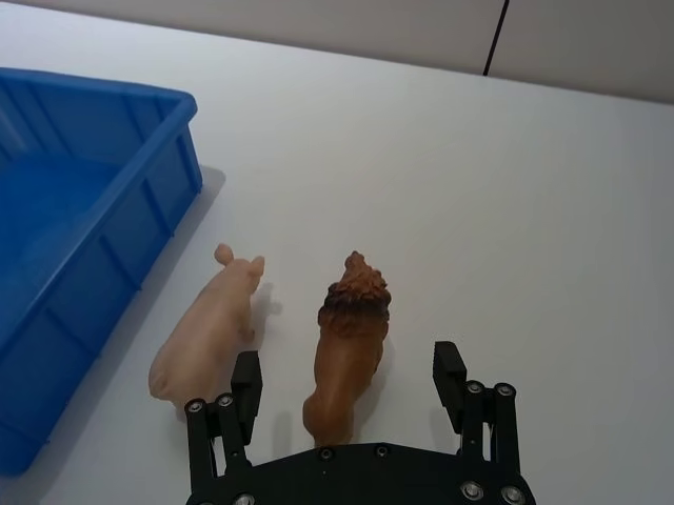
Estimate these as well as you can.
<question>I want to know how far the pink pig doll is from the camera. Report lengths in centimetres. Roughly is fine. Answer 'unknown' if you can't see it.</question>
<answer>19</answer>
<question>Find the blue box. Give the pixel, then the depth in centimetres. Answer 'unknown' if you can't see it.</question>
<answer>(159, 99), 28 cm</answer>
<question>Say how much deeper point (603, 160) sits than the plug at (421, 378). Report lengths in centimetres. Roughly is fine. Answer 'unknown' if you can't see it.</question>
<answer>unknown</answer>
